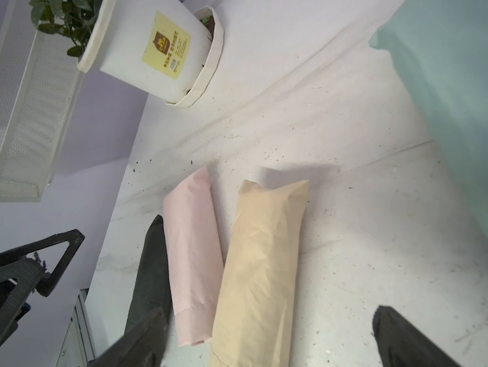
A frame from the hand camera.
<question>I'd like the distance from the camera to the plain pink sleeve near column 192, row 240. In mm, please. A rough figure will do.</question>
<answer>247</answer>
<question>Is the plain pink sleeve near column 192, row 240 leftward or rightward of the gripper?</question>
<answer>left</answer>
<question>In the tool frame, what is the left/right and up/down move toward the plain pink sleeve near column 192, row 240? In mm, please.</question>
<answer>87 left, 64 down</answer>
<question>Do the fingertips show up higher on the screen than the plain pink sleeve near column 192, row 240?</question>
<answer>no</answer>
